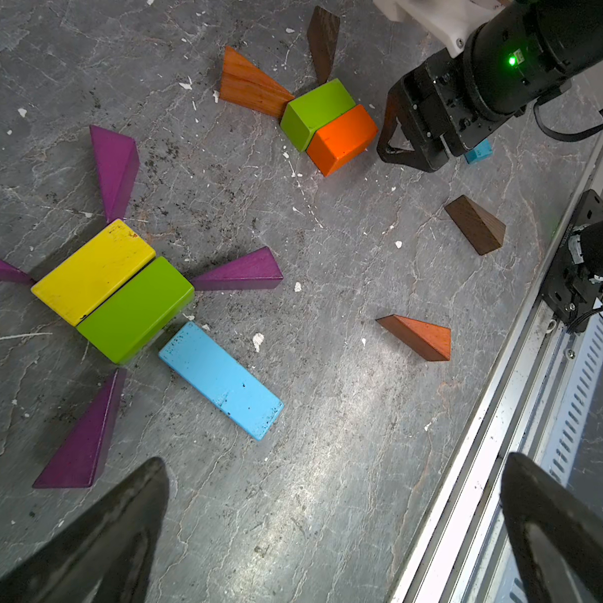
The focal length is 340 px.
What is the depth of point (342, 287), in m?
0.29
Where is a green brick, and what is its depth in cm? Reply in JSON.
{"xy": [133, 315], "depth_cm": 20.0}
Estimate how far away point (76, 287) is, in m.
0.19
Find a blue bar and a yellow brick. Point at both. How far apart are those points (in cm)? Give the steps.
Blue bar: at (193, 355), depth: about 22.2 cm
Yellow brick: at (113, 256), depth: about 20.3 cm
Gap in the image plane: about 7.2 cm
Depth gap = 22.2 - 20.3 = 1.9 cm
Straight-line distance = sqrt(gap in the image plane^2 + depth gap^2) = sqrt(7.2^2 + 1.9^2) = 7.4 cm
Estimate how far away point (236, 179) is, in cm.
27.6
